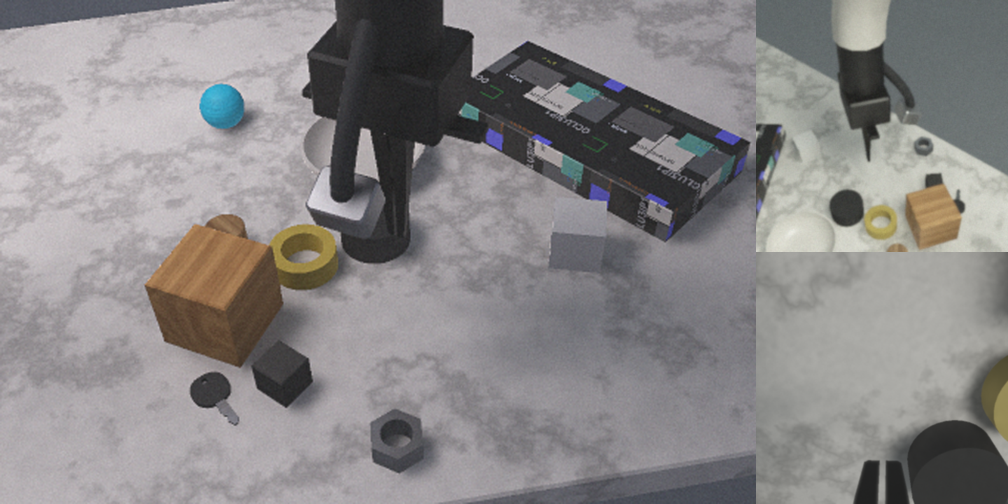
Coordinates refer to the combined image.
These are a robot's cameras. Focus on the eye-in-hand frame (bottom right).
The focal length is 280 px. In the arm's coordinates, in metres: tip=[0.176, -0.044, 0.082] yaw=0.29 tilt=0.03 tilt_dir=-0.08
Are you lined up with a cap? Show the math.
Cap: at (957, 466)
Where the gripper would land: (881, 383)
Offset right in the image ≈ 0.039 m
Offset up in the image ≈ -0.034 m
Image right, in the arm's axes = (cos(yaw), sin(yaw)) = (cos(0.29), sin(0.29)) = (0.958, 0.286)
Image up, in the arm's axes = (-sin(yaw), cos(yaw)) = (-0.286, 0.958)
Move = offset right × image right + offset up × image up = 0.039 × (0.958, 0.286) + (-0.034) × (-0.286, 0.958) = (0.047, -0.021) m
Target = tip + move = (0.176, -0.044) + (0.047, -0.021) = (0.223, -0.065) m
Distance to move = √(0.047² + (-0.021)²) = 0.051 m
Lined up (within 0.02 m)? 0.051 ≥ 0.02, so no
